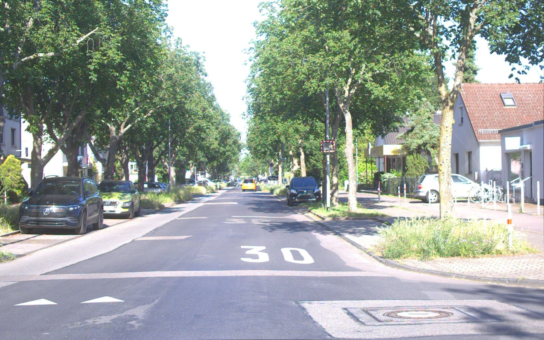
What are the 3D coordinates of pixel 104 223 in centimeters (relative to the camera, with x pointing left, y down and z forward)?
(522, 178, 3057)

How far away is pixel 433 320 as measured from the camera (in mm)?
9804

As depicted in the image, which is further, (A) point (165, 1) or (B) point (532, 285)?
(A) point (165, 1)

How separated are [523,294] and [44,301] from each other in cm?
614

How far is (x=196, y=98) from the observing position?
54296mm

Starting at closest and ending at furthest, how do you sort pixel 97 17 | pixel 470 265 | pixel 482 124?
1. pixel 470 265
2. pixel 97 17
3. pixel 482 124

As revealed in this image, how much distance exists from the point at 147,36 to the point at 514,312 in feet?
91.5

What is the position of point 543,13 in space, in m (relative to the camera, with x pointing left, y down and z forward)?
(-4.93, -2.75, 17.56)

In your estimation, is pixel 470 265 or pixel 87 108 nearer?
pixel 470 265

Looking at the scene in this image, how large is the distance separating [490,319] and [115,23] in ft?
78.6

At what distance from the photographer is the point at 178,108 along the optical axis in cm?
6151

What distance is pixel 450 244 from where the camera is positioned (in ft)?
55.5

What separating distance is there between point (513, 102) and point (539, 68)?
3491 centimetres

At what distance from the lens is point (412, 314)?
10.3m

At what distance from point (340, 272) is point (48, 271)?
4.85 meters

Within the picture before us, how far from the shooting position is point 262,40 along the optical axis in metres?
44.9

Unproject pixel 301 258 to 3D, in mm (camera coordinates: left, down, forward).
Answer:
(-594, 1745, 18464)

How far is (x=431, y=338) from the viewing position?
347 inches

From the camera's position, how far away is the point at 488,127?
169 feet

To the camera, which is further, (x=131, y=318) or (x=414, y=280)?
(x=414, y=280)

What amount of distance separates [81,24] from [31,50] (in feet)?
6.21

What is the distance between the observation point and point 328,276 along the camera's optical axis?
14804 mm

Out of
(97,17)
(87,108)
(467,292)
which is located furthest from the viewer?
(87,108)
